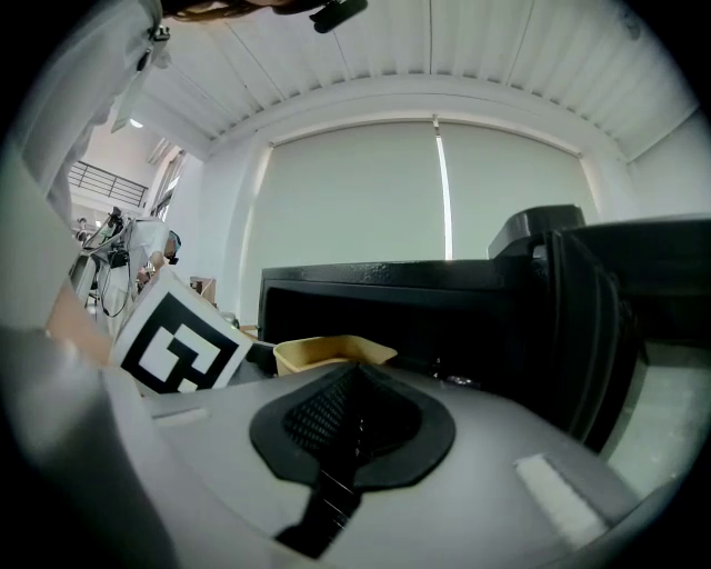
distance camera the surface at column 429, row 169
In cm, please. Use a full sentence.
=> Relative to the camera, the surface at column 429, row 169 sits at a depth of 108.5 cm.
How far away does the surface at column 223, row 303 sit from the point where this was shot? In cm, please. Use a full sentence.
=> From the lens, the surface at column 223, row 303 is about 130.4 cm away.
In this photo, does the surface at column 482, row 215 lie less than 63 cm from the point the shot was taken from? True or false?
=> False
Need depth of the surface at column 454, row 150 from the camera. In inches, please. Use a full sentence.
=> The surface at column 454, row 150 sits 40.9 in from the camera.
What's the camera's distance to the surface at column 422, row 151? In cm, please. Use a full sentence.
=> From the lens, the surface at column 422, row 151 is about 110.3 cm away.
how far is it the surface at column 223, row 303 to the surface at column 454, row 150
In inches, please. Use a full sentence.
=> The distance from the surface at column 223, row 303 to the surface at column 454, row 150 is 94.4 in.
